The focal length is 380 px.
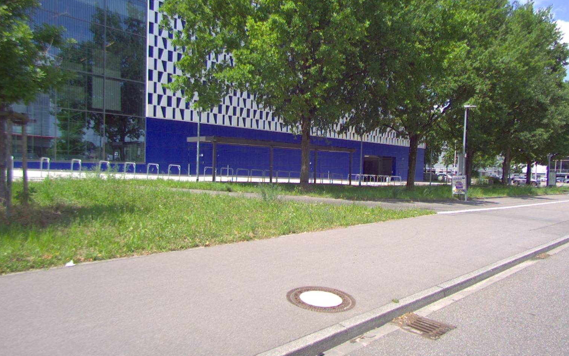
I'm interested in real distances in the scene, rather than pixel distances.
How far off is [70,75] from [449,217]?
400 inches

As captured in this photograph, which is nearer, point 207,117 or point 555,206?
point 555,206

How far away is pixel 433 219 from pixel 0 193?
1038 cm

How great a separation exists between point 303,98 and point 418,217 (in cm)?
795

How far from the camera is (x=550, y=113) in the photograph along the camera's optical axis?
2962 cm

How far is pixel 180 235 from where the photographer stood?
21.0 feet

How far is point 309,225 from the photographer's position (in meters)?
8.32

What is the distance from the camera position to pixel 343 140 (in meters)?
40.7

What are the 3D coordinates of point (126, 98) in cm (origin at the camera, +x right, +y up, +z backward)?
(-1353, 657, -3191)

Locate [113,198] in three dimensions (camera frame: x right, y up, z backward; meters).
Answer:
(-3.73, -0.43, -8.14)

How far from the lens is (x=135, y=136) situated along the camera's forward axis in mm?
35446

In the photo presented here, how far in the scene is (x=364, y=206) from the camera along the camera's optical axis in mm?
11438

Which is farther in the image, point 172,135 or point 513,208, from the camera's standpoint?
point 172,135

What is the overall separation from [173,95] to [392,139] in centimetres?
3045

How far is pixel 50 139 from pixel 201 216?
18.1 m

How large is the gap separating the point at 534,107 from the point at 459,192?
890 inches

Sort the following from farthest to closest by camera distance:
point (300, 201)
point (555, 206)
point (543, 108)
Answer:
point (543, 108)
point (555, 206)
point (300, 201)

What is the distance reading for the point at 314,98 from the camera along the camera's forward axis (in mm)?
16501

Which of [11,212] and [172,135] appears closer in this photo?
[11,212]

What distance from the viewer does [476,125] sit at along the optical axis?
29.6 meters

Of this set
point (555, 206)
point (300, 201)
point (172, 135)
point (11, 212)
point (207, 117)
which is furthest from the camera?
point (207, 117)

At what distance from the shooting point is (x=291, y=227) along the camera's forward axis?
7.84m

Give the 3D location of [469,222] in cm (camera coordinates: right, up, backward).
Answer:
(500, -116, -1021)
